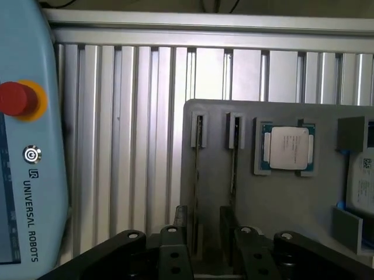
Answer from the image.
the camera and the grey holder located at (281, 216) less than 0.46 meters apart? Answer in JSON.
Answer: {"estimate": true}
From the camera, how far is the surface at (326, 67) (metres)? Roughly is fine. Answer in JSON.
Answer: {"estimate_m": 0.25}
Is the camera more than 0.38 meters away from the ram located at (199, 170)? Answer in JSON.
Answer: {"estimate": false}
